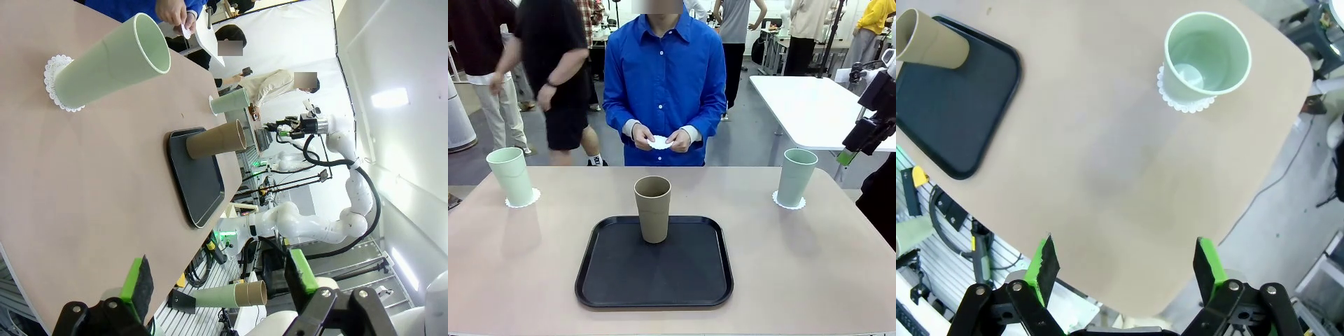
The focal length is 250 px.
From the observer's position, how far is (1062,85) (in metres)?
0.382

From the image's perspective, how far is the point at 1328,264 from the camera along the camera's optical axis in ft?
3.927

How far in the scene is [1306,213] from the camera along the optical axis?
1245 mm

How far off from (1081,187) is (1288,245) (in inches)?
57.38

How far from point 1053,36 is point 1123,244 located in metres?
0.368

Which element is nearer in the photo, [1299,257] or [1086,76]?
[1086,76]

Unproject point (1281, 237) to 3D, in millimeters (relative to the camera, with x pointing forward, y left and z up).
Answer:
(1277, -952, -376)

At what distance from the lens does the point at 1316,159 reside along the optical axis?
1.191m

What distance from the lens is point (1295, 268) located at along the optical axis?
130.2 centimetres

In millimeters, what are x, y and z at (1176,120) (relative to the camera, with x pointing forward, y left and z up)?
(378, -84, 82)

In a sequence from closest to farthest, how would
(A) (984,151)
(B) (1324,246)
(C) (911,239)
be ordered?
1. (A) (984,151)
2. (C) (911,239)
3. (B) (1324,246)

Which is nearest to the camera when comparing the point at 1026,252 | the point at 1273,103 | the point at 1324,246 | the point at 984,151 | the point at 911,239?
the point at 1273,103

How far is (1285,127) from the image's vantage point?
366 mm

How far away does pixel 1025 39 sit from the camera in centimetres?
37.4

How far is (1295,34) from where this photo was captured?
2.748 feet

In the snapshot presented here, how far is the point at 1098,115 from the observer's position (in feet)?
1.266

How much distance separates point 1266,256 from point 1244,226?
28.4 cm

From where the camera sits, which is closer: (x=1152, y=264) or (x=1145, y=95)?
(x=1145, y=95)

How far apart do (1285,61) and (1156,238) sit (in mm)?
387

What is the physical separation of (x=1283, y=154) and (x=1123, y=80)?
1.215 m

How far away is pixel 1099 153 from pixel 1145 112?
96 mm

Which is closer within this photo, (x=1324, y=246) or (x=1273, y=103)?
(x=1273, y=103)

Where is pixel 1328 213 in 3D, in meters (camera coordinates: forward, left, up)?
(1.236, -1.338, -0.258)
